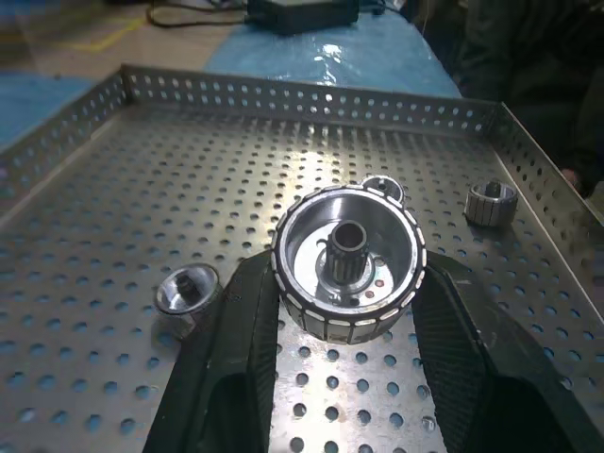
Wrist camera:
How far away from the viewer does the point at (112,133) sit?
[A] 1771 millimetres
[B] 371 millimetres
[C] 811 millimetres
B
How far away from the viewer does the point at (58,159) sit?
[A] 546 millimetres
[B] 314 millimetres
B
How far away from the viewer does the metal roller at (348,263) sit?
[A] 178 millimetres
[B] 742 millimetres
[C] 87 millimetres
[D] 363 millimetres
C
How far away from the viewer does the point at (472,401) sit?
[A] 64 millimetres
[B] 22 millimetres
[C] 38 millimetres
A
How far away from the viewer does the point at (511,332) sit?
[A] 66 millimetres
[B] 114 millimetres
A
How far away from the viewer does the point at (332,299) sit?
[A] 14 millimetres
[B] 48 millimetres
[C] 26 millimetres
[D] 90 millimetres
D
